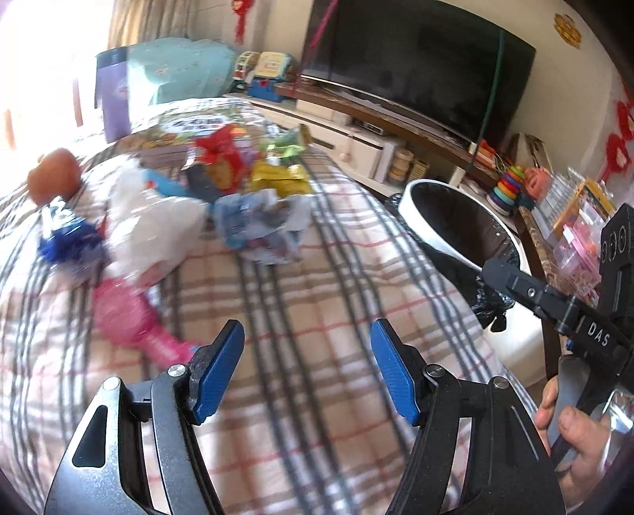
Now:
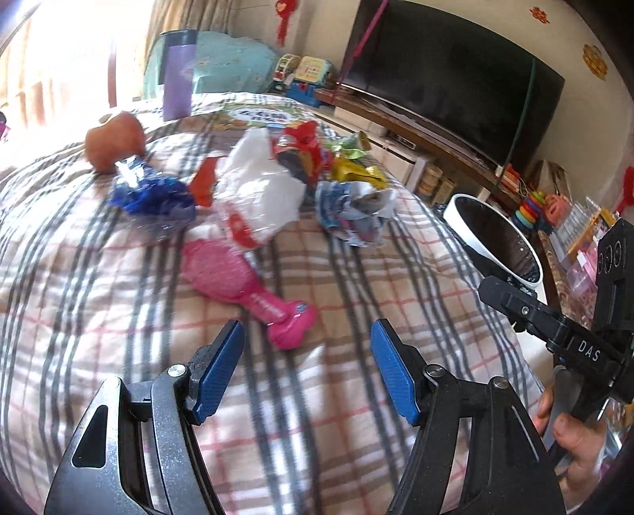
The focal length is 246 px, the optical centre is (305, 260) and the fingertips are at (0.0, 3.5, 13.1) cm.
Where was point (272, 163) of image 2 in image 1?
[146, 194]
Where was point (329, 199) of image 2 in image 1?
[233, 215]
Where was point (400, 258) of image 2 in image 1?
[330, 272]
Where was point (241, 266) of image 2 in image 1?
[139, 307]
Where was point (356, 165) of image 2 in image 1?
[277, 167]
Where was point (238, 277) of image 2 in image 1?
[135, 319]
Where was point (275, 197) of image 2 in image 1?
[152, 231]
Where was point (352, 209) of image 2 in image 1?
[255, 225]
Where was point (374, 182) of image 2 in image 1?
[292, 185]
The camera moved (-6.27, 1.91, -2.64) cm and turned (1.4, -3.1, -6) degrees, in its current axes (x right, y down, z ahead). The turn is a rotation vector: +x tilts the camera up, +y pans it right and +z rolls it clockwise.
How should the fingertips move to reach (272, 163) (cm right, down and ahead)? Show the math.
Same point in image 1: (146, 194)
Lens distortion: too large to triangulate
Depth by eye: about 15.4 cm
Right of the camera: about -2.2 cm
Down from the camera: about -6.5 cm
Offset = (right, down, depth) - fingertips = (-2.2, -6.5, 15.4) - (0.0, 3.5, 13.1) = (-2.2, -10.0, 2.3) cm
Would closing now pinch that exact spot? no
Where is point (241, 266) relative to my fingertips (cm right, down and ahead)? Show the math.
Same point in image 1: (139, 307)
Lens distortion: too large to triangulate
Depth by eye: about 16.6 cm
Right of the camera = (x - centre x) * depth / focal length = (241 - 305) * 16.6 / 246 = -4.3 cm
Down from the camera = (y - centre y) * depth / focal length = (266 - 260) * 16.6 / 246 = 0.4 cm
Offset = (right, down, depth) - fingertips = (-4.3, 0.4, 16.6) - (0.0, 3.5, 13.1) = (-4.3, -3.1, 3.5) cm
Would closing now pinch that exact spot? no
